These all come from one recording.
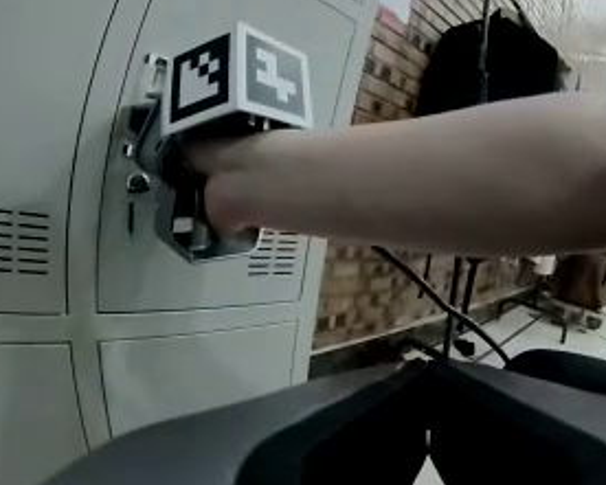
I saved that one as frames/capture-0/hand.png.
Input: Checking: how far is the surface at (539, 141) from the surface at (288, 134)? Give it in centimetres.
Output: 13.1
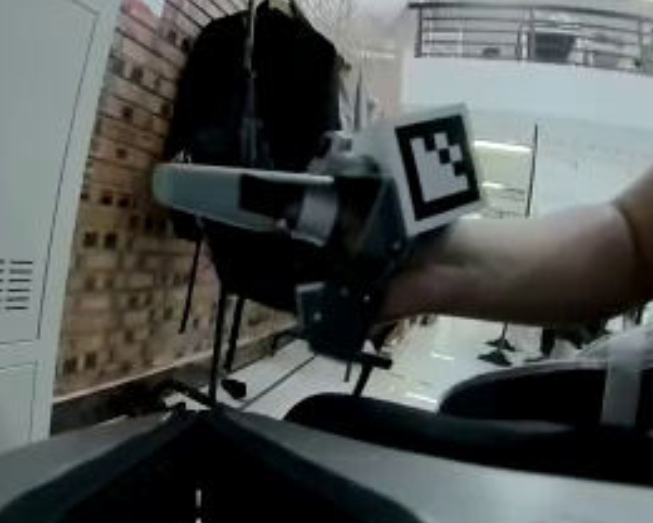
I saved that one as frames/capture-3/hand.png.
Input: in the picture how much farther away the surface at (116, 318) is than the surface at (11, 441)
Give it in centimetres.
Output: 69.1
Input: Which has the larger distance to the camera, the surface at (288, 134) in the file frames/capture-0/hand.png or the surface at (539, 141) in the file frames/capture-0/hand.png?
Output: surface at (288, 134) in the file frames/capture-0/hand.png
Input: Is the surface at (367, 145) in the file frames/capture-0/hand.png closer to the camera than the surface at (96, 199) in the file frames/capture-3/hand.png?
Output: Yes.
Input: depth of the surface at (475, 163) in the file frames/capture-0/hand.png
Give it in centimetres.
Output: 12.7
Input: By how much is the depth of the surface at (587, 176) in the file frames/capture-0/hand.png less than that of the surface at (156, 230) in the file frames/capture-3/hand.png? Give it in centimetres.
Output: 102.4
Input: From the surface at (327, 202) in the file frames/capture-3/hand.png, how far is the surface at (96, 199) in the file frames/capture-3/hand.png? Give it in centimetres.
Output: 90.1
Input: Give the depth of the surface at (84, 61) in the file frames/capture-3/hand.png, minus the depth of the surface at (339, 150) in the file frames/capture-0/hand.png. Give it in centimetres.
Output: 18.3
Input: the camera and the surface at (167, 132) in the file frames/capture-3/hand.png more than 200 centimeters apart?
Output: No.
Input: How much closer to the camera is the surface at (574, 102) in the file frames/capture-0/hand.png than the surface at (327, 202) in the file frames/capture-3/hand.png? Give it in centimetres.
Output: 10.7
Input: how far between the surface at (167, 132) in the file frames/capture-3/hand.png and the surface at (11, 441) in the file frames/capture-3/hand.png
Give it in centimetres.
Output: 98.1
